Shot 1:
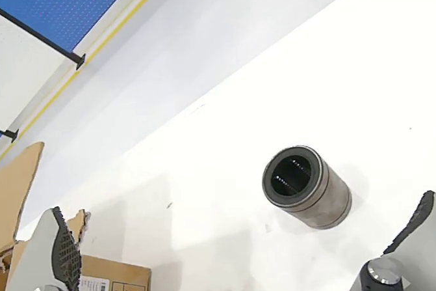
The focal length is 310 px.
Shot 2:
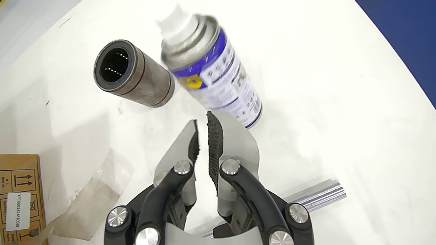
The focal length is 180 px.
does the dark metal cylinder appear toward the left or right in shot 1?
Right

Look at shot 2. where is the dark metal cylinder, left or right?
Left

